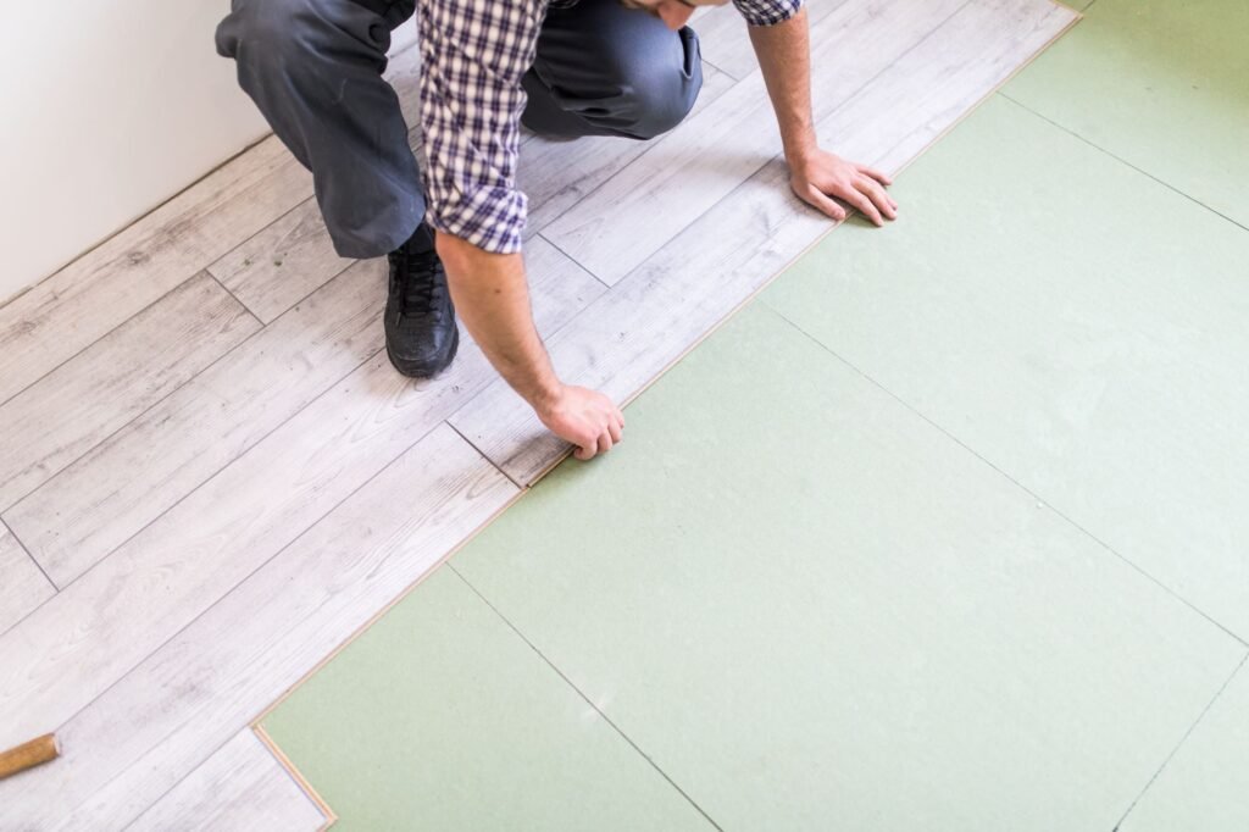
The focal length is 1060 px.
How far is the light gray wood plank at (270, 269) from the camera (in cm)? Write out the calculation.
Opposite edges: (217, 281), (318, 212)
Real span ≈ 17.5 cm
Apparent span = √((318 - 217)² + (281 - 212)²) = 122 px
Distance = focal length × real span / apparent span = 1060 × 17.5 / 122 = 152.0 cm
